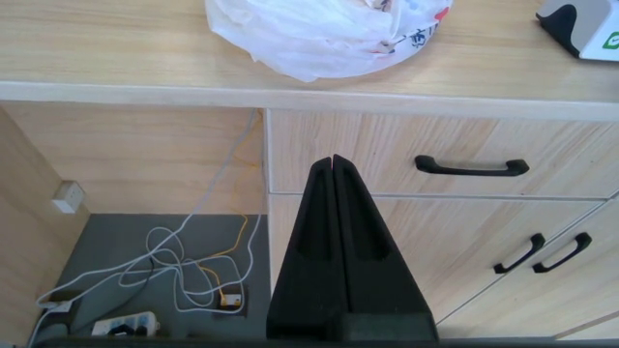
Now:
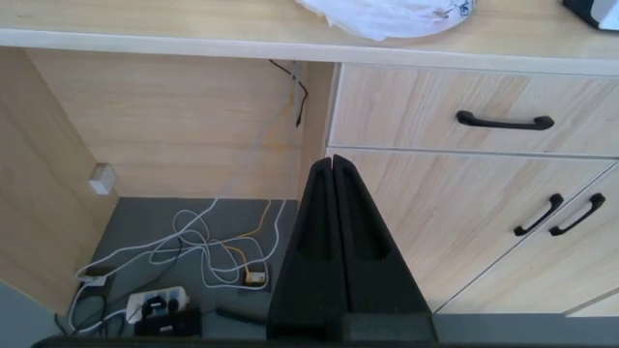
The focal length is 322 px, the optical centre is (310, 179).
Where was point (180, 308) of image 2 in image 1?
[149, 336]
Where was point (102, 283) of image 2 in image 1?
[66, 309]
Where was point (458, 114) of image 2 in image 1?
[416, 160]
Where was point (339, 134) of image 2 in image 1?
[279, 181]
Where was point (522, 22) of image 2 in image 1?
[491, 51]
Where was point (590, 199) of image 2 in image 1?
[575, 238]
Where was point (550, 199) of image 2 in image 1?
[531, 239]
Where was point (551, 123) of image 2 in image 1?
[526, 168]
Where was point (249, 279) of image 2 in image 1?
[223, 302]
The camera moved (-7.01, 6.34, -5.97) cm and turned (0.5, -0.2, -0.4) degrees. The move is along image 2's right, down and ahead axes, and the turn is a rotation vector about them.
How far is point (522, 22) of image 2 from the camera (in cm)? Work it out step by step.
In image 1: (491, 51)
Lens distortion: small
Without the rotation = (491, 51) rotated by (-0.5, 0.2, 0.4) degrees = (493, 55)
Shift in y = 55 - 22 = 33 px
Pixels from centre = 55 - 179 = -124 px
Depth = (focal length * move down - pixels from centre * move ahead) / shift = (322 * 6.34 - (-124) * (-5.97)) / 33 = (2041.48 - 740.28) / 33 = 1301.2 / 33 = 39.4 cm
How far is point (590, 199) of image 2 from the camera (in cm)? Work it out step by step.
In image 1: (575, 238)
Lens distortion: small
Without the rotation = (575, 238) rotated by (-0.5, 0.2, 0.4) degrees = (577, 243)
Shift in y = 243 - 199 = 44 px
Pixels from centre = 243 - 179 = 64 px
Depth = (focal length * move down - pixels from centre * move ahead) / shift = (322 * 6.34 - 64 * (-5.97)) / 44 = (2041.48 - (-382.08)) / 44 = 2423.56 / 44 = 55.1 cm
